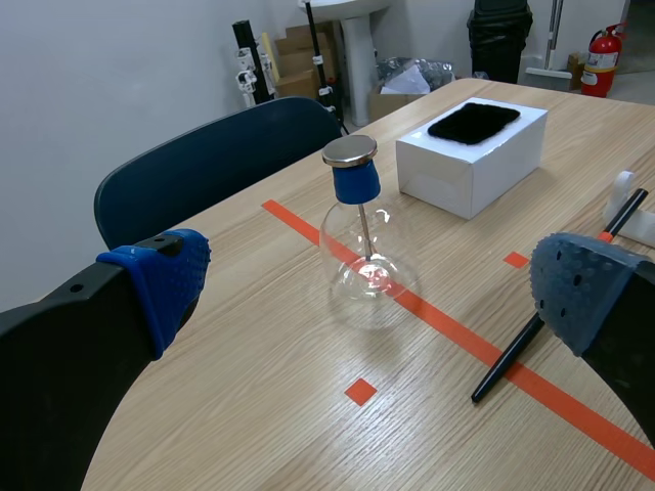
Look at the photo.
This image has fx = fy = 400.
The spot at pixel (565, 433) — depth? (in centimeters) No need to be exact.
28 cm
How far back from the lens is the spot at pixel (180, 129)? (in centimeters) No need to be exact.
166 cm
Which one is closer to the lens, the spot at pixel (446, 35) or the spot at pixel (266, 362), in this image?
the spot at pixel (266, 362)
